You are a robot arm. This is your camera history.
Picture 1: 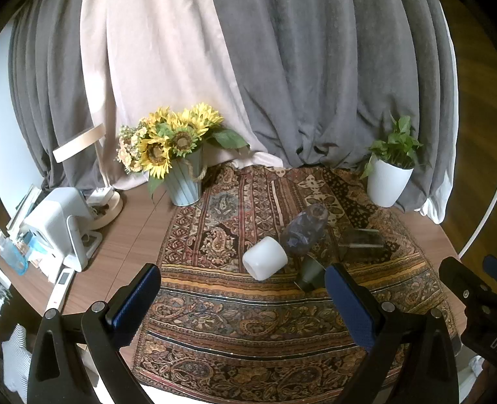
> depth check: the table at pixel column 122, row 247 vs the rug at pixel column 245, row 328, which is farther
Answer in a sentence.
The table, it's more distant.
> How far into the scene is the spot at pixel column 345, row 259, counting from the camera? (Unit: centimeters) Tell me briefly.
Looks like 38.5 centimetres.
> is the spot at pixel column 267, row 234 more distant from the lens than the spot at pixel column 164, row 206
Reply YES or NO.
NO
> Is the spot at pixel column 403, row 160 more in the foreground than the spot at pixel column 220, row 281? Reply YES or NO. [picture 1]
NO
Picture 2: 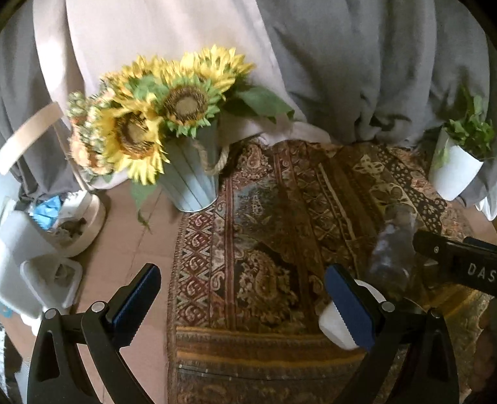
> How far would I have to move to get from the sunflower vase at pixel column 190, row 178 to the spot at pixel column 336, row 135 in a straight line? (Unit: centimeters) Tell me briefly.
34.2 centimetres or so.
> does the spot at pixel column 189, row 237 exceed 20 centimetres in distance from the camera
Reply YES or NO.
YES
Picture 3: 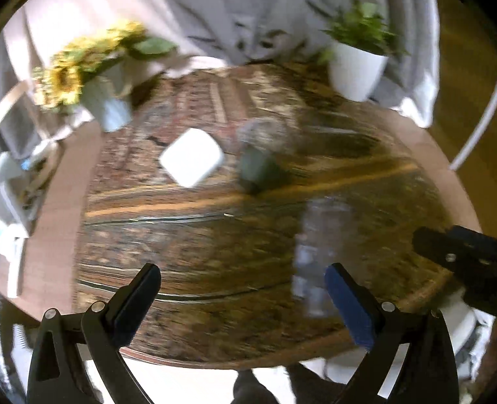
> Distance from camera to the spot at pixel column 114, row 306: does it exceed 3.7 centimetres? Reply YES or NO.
YES
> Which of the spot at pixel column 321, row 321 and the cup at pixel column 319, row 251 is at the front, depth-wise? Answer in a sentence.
The spot at pixel column 321, row 321 is nearer the lens.
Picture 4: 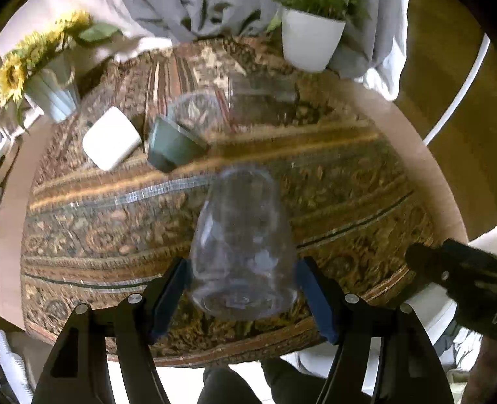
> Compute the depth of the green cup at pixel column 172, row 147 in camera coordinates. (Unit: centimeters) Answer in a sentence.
I'd estimate 19.1 centimetres.
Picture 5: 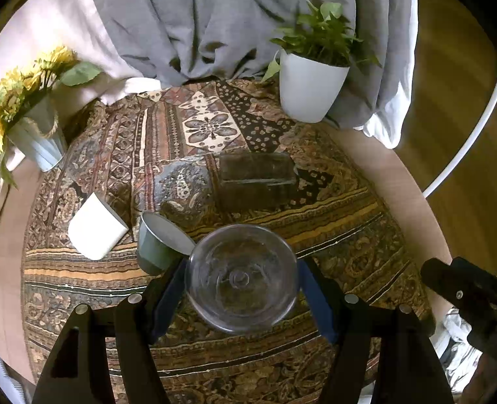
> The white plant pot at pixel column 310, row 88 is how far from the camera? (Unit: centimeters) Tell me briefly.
31.9 centimetres from the camera.
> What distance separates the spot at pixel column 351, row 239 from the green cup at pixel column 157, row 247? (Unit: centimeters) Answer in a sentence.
The distance is about 24.4 centimetres.
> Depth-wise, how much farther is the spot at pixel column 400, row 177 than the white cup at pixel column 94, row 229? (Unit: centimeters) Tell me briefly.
By about 16.8 centimetres.
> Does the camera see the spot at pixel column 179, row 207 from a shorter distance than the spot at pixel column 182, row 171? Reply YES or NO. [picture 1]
NO
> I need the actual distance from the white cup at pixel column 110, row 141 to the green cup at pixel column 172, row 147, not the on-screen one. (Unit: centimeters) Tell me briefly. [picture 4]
Looks like 9.0 centimetres.
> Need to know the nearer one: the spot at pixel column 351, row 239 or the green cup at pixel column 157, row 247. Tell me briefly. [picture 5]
the green cup at pixel column 157, row 247
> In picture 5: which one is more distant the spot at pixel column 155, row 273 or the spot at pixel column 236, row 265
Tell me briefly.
Looks like the spot at pixel column 155, row 273.
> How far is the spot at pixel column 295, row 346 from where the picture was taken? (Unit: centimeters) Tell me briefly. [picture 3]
Estimated at 17.0 centimetres.
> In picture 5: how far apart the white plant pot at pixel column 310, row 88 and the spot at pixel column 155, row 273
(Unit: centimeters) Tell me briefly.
About 38.6 centimetres, straight-line.
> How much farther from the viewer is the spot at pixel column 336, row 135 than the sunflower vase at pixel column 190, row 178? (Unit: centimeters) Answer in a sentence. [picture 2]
The spot at pixel column 336, row 135 sits 12.5 centimetres further back.
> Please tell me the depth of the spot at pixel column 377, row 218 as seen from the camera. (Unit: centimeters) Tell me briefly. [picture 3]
Maybe 24.4 centimetres.
